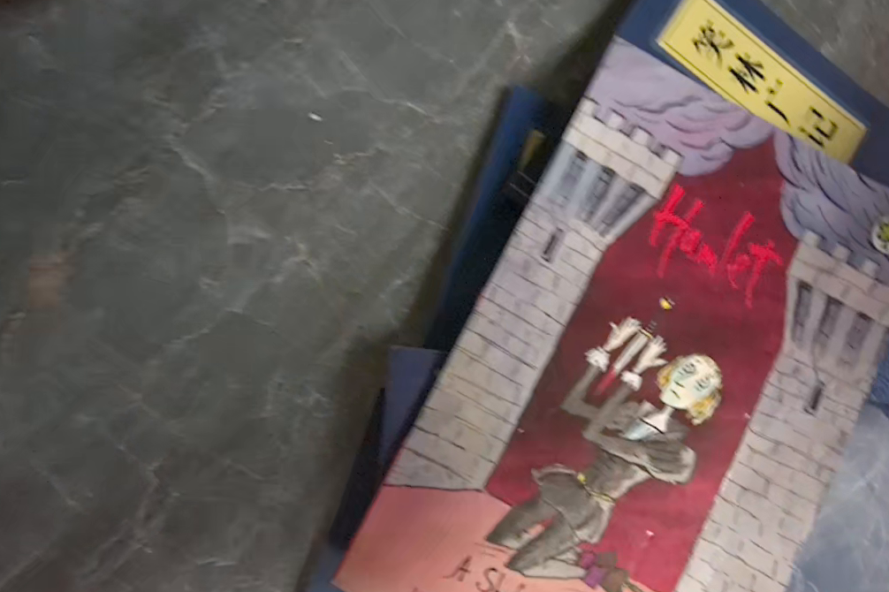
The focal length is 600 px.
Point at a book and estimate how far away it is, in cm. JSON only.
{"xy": [581, 538], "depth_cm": 19.4}
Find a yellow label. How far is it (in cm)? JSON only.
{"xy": [711, 44], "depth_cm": 24.4}
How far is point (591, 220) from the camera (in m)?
0.204
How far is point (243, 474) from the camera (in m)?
0.210
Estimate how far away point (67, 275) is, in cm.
20.8
